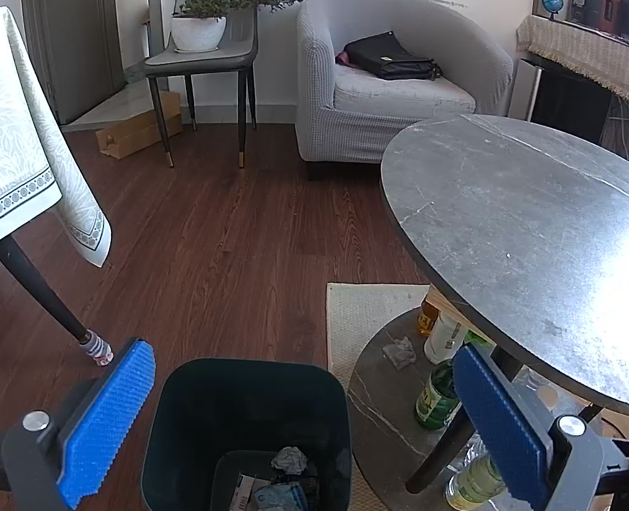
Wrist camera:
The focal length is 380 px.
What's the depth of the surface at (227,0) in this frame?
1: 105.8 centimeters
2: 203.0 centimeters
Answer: 1
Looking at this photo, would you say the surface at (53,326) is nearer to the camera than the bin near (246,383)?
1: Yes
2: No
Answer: 2
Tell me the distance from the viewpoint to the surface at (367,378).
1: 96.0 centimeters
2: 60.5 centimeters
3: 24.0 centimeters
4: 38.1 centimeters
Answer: 2
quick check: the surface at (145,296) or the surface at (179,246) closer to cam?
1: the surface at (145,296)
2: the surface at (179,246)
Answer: 1
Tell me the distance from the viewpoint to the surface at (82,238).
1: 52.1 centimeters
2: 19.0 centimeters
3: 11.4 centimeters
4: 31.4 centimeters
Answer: 1
